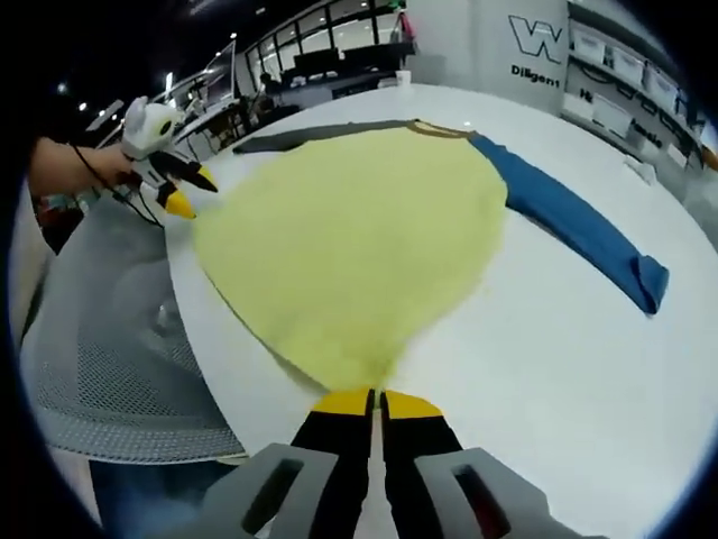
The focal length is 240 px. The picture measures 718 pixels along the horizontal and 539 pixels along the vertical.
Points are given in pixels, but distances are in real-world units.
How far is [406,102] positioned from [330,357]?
2.312 feet

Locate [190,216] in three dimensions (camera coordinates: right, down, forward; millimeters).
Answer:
(-238, -84, 234)

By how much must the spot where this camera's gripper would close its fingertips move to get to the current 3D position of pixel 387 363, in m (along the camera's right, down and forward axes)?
(-0.002, -0.006, 0.008)

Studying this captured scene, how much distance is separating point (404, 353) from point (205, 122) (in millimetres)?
853

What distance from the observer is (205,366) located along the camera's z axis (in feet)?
0.475

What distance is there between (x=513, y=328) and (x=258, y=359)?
17.6cm

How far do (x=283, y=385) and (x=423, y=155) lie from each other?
311 millimetres

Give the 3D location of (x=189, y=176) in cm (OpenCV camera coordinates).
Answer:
(-27.1, -15.3, 24.7)

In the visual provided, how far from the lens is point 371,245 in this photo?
0.196 meters

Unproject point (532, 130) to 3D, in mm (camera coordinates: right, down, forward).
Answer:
(380, -358, 386)

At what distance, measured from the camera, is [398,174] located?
261 mm

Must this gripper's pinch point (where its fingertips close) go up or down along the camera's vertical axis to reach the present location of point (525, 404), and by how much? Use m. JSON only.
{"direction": "down", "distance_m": 0.019}

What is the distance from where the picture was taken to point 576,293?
143 mm

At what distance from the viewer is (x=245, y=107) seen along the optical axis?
653mm

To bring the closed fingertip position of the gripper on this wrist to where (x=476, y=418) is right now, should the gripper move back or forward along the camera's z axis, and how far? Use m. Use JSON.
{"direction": "back", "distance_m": 0.019}

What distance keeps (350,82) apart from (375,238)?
2451mm

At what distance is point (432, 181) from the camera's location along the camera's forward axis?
0.245m

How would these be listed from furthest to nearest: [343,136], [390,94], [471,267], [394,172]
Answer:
[390,94] → [343,136] → [394,172] → [471,267]

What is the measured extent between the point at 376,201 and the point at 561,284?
191 millimetres

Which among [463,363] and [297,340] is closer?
[463,363]

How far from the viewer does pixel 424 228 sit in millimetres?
200

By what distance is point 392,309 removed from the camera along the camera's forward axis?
0.515 feet

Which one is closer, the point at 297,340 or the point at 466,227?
the point at 297,340

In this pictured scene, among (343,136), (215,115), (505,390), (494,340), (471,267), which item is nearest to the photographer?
(505,390)

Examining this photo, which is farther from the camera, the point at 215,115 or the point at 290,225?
the point at 215,115

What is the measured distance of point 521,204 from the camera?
0.676 feet

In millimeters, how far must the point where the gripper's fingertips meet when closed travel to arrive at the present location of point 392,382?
3
